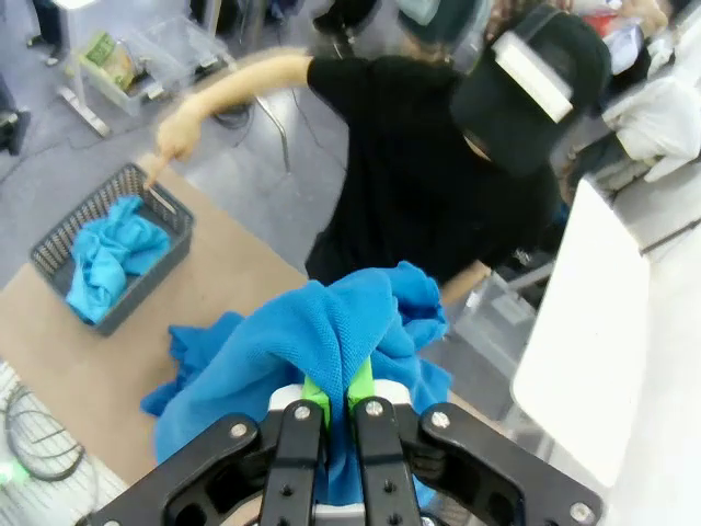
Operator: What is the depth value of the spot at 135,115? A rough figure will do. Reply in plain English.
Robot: The spot at 135,115 sits 1.86 metres from the camera.
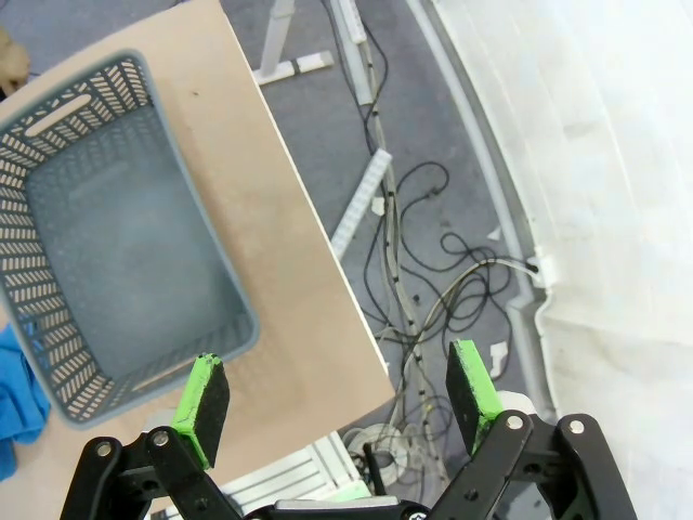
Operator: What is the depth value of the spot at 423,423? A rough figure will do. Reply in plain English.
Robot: The spot at 423,423 sits 1.48 metres from the camera.
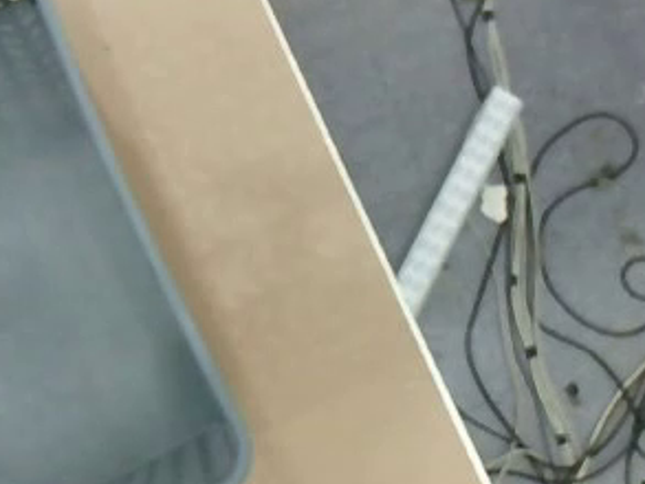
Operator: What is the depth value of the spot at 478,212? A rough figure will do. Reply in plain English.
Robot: The spot at 478,212 sits 1.41 metres from the camera.
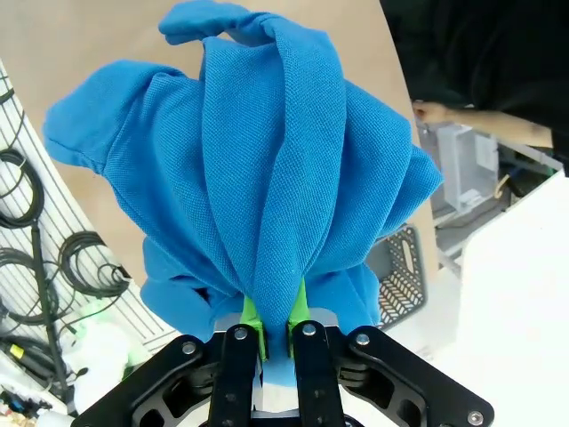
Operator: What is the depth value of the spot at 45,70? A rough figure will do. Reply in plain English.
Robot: The spot at 45,70 sits 0.35 metres from the camera.
